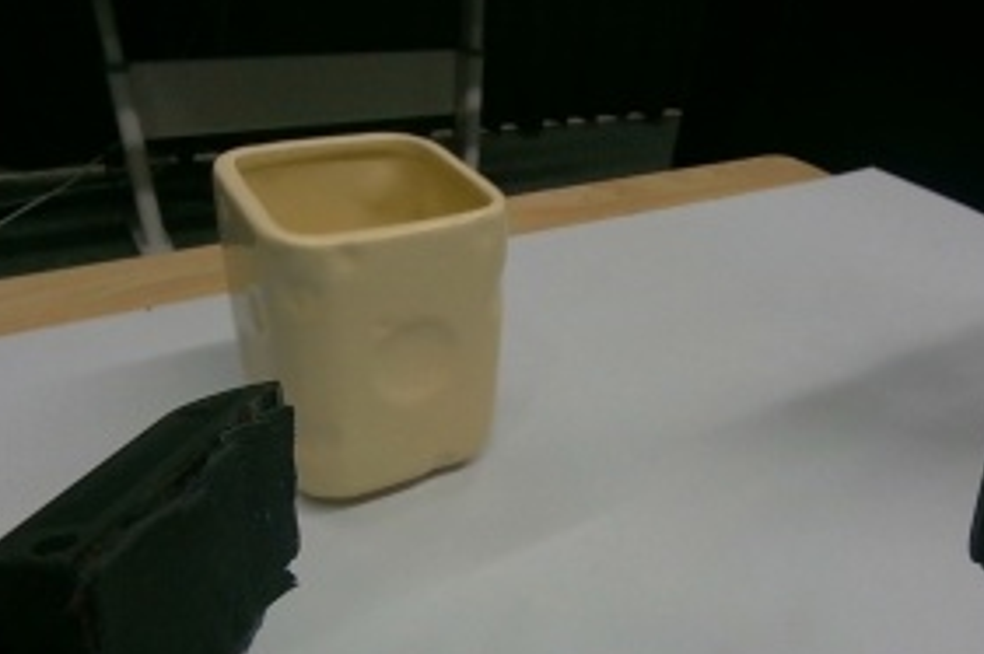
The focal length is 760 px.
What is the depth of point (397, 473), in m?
0.28
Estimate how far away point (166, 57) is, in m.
1.73
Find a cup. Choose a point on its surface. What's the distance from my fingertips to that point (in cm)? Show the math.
Where the fingertips would meet: at (628, 445), depth ≈ 11.4 cm
Cup: at (365, 309), depth ≈ 23.5 cm
Forward = object depth - fingertip depth = 23.5 - 11.4 = 12.1 cm
Right of the fingertips ≈ -7.1 cm
Down from the fingertips ≈ -3.4 cm
Total distance = √(forward² + right² + down²) = √(12.1² + (-7.1)² + (-3.4)²) = 14.4 cm
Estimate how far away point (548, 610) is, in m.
0.26
